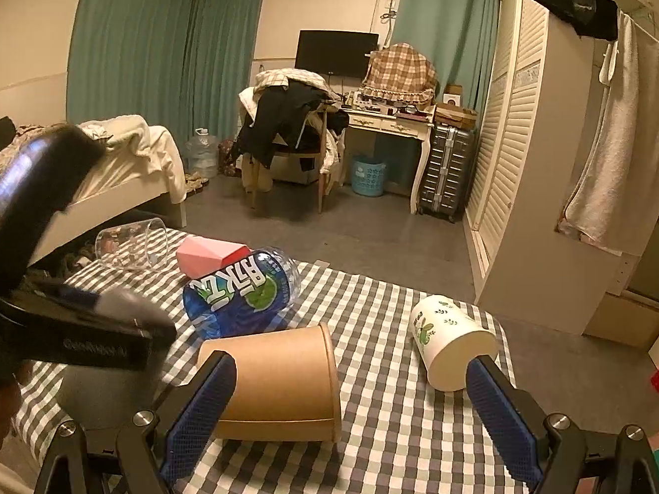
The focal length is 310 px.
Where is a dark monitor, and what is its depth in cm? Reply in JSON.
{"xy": [323, 51], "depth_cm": 220.5}
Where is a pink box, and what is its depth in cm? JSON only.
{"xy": [199, 256], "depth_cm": 31.1}
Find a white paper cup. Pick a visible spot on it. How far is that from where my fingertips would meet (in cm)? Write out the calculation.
Where the fingertips would meet: at (355, 354), depth ~ 12.9 cm
White paper cup: at (447, 336), depth ~ 24.0 cm
Ahead = object depth - fingertip depth = 24.0 - 12.9 = 11.1 cm
Right of the fingertips ~ 7.7 cm
Down from the fingertips ~ 1.8 cm
Distance = sqrt(ahead**2 + right**2 + down**2) = sqrt(11.1**2 + 7.7**2 + 1.8**2) = 13.6 cm
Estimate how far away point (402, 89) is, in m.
2.10
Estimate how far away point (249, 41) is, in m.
2.38
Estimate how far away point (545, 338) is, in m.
1.14
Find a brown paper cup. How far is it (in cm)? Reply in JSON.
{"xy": [284, 397], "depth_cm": 16.3}
